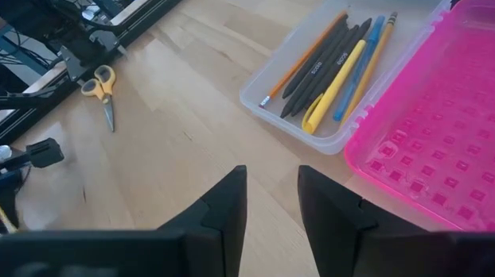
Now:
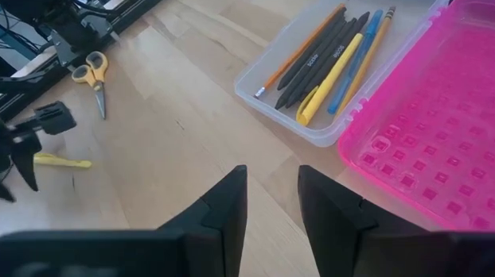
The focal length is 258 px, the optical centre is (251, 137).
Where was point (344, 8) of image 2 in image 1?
[346, 15]
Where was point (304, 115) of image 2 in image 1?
[310, 123]
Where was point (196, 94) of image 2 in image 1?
[202, 105]
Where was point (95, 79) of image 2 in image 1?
[104, 92]
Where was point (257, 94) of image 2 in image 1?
[262, 103]
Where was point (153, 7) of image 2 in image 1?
[158, 20]
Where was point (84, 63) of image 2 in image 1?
[93, 77]
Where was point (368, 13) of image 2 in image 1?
[370, 19]
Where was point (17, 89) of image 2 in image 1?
[29, 104]
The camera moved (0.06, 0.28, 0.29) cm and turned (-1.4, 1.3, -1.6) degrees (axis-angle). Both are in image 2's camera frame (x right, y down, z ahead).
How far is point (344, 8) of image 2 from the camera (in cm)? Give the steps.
In image 1: (346, 15)
Lens distortion: small
With the camera's turn undone = (346, 15) rotated by (1.4, -1.3, 1.6) degrees = (344, 11)
Parallax in y = 11 - 8 = 3 px, too small to triangulate
Depth ≈ 33.2 cm
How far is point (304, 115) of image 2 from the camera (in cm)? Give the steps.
In image 1: (310, 123)
Lens distortion: small
With the camera's turn undone = (310, 123) rotated by (1.4, -1.3, 1.6) degrees = (304, 118)
Parallax in y = 118 - 115 = 3 px, too small to triangulate
Depth ≈ 26.0 cm
